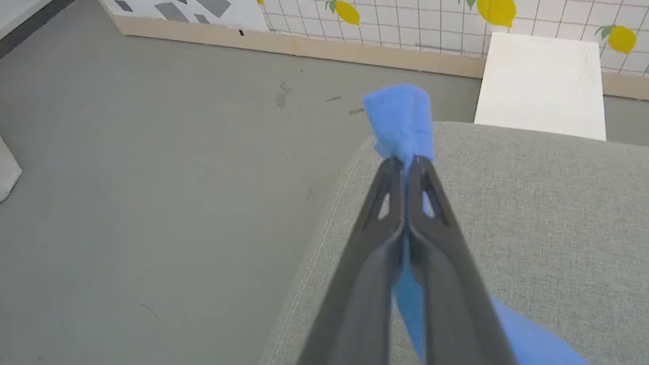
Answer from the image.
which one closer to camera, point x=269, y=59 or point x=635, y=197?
Point x=635, y=197

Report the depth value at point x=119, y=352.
753 mm

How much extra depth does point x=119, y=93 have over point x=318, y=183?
335 mm

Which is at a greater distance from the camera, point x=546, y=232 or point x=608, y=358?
Point x=546, y=232

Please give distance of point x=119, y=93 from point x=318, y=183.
710 mm

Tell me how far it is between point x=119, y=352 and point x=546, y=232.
741 mm

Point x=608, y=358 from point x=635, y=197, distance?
146 mm

